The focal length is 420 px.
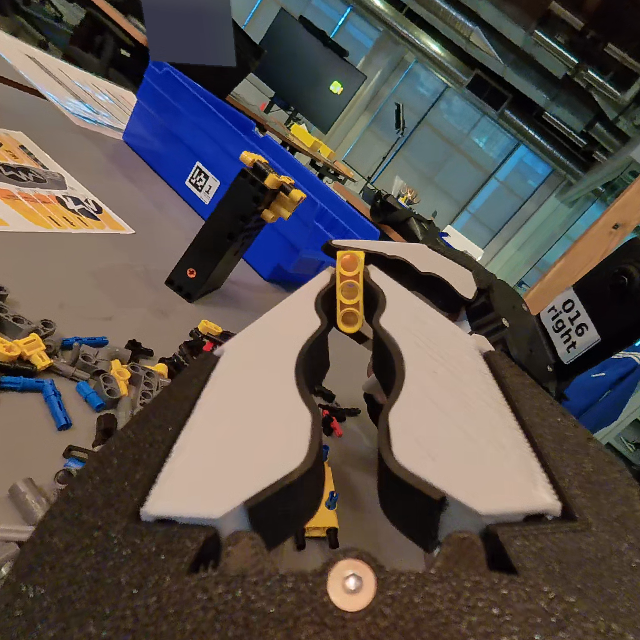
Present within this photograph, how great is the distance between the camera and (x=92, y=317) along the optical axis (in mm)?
245

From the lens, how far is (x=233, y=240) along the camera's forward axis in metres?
0.305

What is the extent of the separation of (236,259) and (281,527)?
298 millimetres

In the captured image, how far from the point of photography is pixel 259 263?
1.502 ft

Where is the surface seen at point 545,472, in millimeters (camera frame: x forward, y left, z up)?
(67, -37, -25)

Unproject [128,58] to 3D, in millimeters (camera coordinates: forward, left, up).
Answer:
(1982, 856, 1185)

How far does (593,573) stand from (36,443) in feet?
0.603

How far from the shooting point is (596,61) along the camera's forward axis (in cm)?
374.3

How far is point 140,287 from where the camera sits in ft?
0.986

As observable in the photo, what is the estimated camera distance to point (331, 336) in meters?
0.454

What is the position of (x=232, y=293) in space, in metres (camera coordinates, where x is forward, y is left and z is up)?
(0.382, 0.076, 0.024)

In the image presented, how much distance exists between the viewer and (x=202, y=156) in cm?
47.4

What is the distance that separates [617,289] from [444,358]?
0.181 m

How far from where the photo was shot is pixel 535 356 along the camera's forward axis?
0.234 metres

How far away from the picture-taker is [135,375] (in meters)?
0.220

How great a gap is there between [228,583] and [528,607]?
3.6 cm
